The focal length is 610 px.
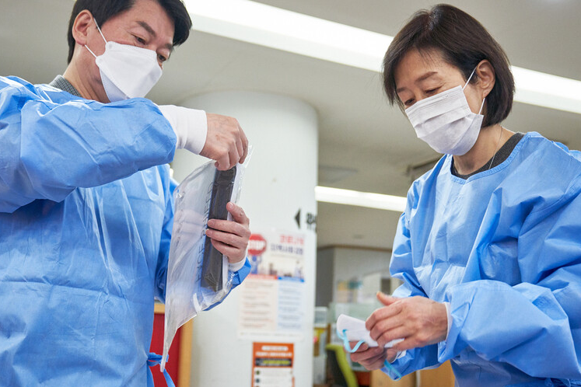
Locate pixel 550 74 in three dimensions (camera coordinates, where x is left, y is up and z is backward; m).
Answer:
(-1.67, 0.77, -3.95)

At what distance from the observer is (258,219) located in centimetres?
413

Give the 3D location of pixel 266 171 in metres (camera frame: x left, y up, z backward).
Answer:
(0.17, 0.15, -4.21)

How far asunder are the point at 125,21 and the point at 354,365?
5625 mm

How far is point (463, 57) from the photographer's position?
129cm

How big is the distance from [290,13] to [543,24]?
4.43 ft

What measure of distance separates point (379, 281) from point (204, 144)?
1098 cm

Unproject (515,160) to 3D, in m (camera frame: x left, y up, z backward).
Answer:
(-0.43, 0.06, -1.17)

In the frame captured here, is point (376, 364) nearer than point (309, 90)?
Yes

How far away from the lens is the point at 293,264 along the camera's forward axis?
421 centimetres

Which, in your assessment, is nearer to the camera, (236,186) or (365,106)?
(236,186)

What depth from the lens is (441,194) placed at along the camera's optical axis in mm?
1345

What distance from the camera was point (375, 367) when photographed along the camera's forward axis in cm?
119

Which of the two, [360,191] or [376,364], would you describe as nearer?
[376,364]

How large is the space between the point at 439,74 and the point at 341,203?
261 inches

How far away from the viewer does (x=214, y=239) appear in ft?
3.93

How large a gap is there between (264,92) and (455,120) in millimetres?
3121

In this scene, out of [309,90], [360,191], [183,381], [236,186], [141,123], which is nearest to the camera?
[141,123]

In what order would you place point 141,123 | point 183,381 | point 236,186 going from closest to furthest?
point 141,123 < point 236,186 < point 183,381

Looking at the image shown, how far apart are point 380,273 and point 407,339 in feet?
36.1

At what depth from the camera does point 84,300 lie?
3.41 ft

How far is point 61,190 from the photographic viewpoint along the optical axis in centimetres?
94

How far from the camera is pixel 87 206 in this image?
43.2 inches
